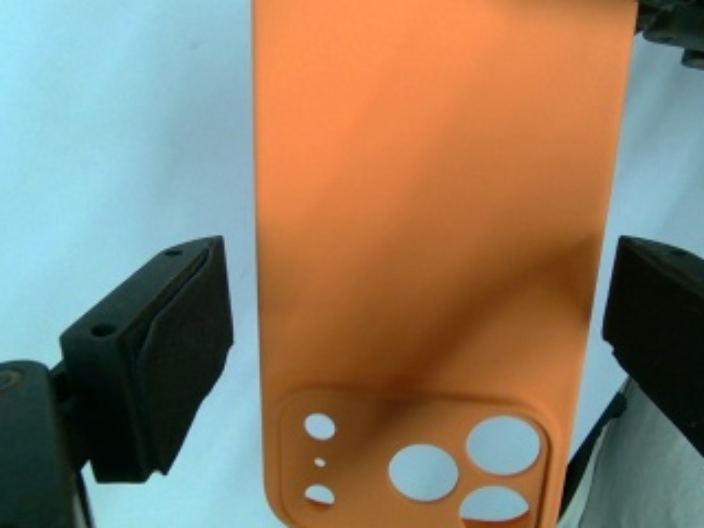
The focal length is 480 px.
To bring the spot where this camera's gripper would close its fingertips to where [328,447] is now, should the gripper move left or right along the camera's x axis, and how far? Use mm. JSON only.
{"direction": "left", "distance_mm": 23}

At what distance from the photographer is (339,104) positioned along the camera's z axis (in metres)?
0.073

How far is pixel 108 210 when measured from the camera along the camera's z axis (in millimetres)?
196

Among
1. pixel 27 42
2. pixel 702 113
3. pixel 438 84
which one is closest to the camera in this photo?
pixel 438 84

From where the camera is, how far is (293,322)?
83mm

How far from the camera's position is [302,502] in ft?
0.298

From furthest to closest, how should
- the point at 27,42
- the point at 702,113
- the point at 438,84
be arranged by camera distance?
the point at 702,113
the point at 27,42
the point at 438,84

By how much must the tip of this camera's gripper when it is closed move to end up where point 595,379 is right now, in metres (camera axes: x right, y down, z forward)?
(0.111, 0.060, 0.135)

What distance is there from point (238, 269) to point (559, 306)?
154mm

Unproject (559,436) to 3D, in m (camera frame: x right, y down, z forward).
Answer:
(0.038, 0.032, 0.084)

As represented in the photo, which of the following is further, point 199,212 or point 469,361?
point 199,212

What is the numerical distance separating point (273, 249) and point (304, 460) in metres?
0.040

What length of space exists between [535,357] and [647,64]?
210 mm

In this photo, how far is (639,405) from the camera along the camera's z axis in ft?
0.952

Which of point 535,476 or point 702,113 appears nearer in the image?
point 535,476

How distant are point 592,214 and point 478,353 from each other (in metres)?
0.030

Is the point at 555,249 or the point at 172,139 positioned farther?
the point at 172,139

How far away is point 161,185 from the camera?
0.647 ft

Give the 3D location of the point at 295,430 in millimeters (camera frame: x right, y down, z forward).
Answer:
(-10, 30, 88)

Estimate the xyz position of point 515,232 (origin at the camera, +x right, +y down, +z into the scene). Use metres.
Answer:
(0.026, -0.005, 0.075)

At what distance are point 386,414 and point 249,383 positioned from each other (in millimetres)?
145

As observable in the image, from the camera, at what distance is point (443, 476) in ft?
0.794

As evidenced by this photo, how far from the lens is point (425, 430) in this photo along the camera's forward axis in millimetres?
86

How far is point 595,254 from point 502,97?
1.16 inches

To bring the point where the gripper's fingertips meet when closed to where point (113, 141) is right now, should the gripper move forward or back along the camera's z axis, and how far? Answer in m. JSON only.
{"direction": "forward", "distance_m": 0.081}

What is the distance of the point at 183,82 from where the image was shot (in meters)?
0.192

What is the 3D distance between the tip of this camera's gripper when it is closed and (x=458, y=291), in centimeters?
3.2
